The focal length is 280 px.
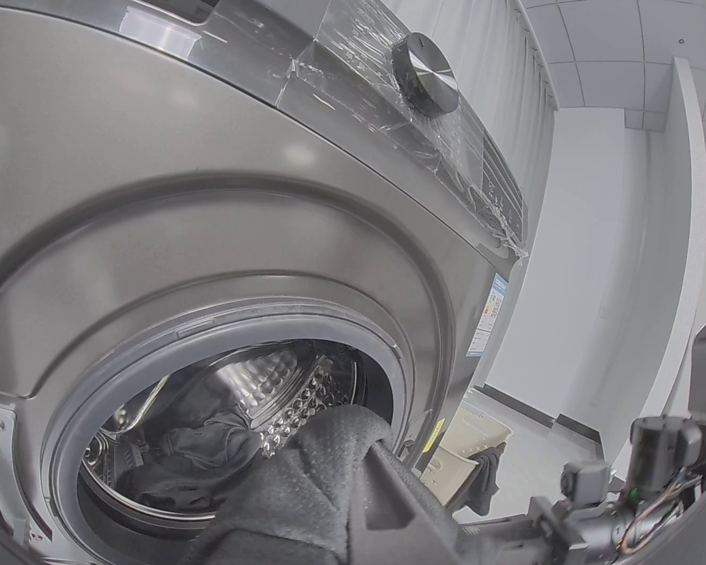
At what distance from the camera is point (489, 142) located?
24.6 centimetres

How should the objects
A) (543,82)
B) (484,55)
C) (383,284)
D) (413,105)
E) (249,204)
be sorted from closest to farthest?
(249,204) < (413,105) < (383,284) < (484,55) < (543,82)

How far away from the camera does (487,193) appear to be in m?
0.24

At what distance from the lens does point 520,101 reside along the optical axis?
150.0 centimetres

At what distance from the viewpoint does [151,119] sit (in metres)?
0.08

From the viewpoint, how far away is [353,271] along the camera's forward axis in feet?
0.60

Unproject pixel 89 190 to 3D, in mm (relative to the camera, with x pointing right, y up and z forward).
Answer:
(-100, 36, 75)

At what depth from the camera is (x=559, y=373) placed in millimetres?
1877

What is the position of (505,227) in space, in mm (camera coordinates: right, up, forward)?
(166, 59, 279)

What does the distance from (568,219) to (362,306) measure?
102.73 inches

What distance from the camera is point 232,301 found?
0.14 meters

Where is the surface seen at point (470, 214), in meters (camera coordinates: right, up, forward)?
(0.107, 0.061, 0.238)

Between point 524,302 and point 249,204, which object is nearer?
point 249,204

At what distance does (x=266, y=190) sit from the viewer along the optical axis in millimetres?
128

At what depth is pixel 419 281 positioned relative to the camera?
22.9cm

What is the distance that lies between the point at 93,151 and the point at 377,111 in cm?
14.2

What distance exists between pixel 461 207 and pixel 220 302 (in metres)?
0.20

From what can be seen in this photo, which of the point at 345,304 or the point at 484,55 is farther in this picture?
the point at 484,55

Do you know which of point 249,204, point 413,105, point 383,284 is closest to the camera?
point 249,204

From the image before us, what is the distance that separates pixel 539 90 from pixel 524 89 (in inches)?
17.86

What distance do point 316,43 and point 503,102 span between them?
1.79 meters

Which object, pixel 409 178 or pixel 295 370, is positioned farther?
pixel 295 370

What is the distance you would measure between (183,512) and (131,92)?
40.0cm
